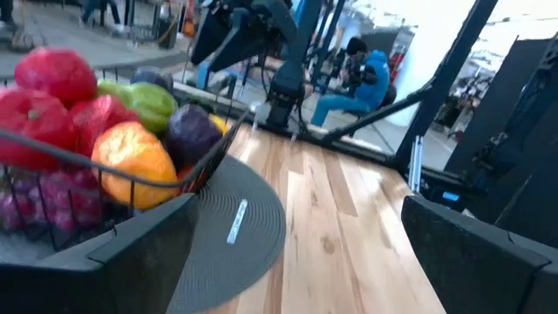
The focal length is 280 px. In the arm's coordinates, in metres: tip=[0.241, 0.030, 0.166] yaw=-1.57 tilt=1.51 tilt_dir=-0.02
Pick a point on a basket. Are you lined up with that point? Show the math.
Basket: pixel (52, 153)
Where the gripper would land, going straight down: below the picture
Error right in the picture ≈ -0.158 m
Error up in the picture ≈ 0.086 m
Picture right, in the arm's axes = (cos(yaw), sin(yaw)) = (cos(-1.57), sin(-1.57)) = (0.001, -1.000)
Picture up, in the arm's axes = (-sin(yaw), cos(yaw)) = (1.000, 0.001)
Move = error right × picture right + error up × picture up = -0.158 × (0.001, -1.000) + 0.086 × (1.000, 0.001) = (0.086, 0.158) m
New position = tip + move = (0.241, 0.030) + (0.086, 0.158) = (0.327, 0.188) m
Distance to move = √(0.086² + 0.158²) = 0.180 m
Lined up (within 0.02 m)? 0.180 ≥ 0.02, so no
